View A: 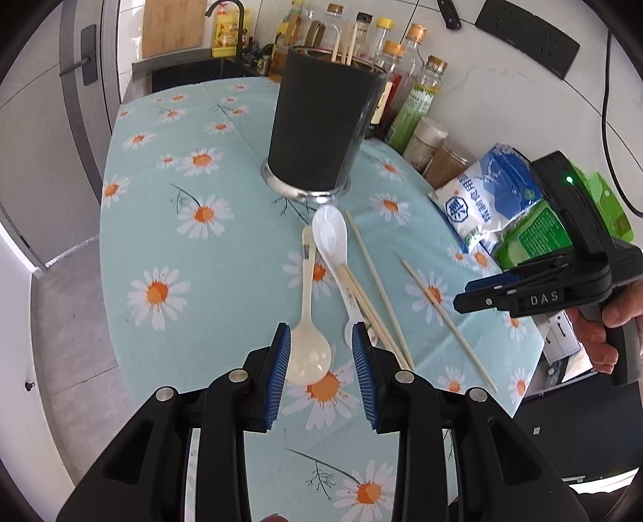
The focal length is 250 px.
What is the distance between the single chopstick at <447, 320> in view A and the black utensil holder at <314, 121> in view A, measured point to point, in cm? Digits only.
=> 24.9
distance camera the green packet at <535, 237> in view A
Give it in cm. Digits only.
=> 26.7
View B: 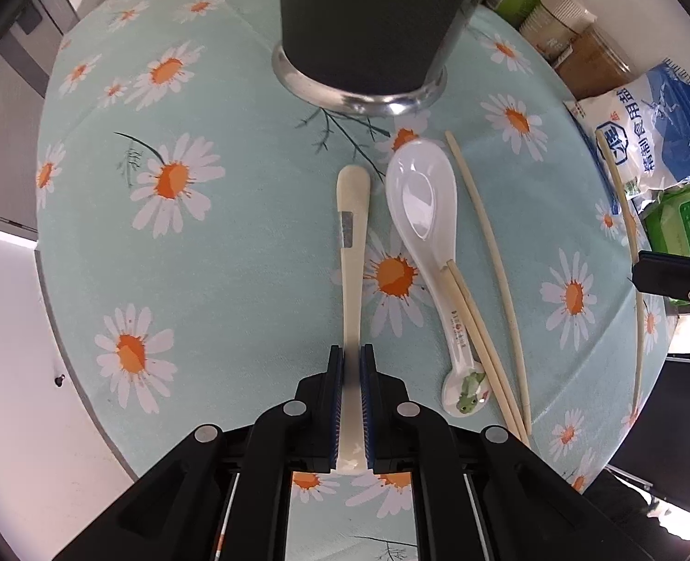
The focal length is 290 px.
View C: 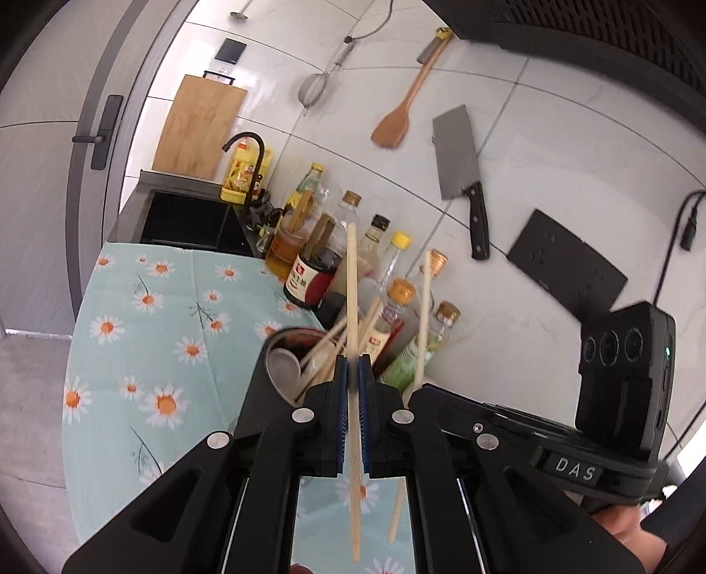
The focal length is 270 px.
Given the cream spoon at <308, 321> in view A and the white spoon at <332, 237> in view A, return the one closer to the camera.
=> cream spoon
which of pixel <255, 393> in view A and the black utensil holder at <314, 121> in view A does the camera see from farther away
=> black utensil holder at <314, 121> in view A
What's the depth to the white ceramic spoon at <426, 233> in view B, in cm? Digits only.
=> 13.2
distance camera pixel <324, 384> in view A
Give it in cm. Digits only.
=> 18.3
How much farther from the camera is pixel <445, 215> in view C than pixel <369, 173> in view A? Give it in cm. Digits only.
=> 8.5
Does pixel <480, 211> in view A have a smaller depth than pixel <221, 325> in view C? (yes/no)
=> yes
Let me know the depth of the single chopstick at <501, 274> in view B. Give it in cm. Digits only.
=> 14.5
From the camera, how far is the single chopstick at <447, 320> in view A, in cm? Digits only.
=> 24.4
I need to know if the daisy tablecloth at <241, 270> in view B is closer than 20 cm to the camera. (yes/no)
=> yes
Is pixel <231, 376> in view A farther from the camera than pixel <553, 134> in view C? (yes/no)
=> no
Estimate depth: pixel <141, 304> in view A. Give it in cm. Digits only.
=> 17.4
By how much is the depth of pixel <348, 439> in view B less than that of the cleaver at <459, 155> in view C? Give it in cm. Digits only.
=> 28.1
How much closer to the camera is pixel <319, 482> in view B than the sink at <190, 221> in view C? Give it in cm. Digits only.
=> 72.5
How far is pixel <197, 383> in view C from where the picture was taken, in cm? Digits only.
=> 31.0
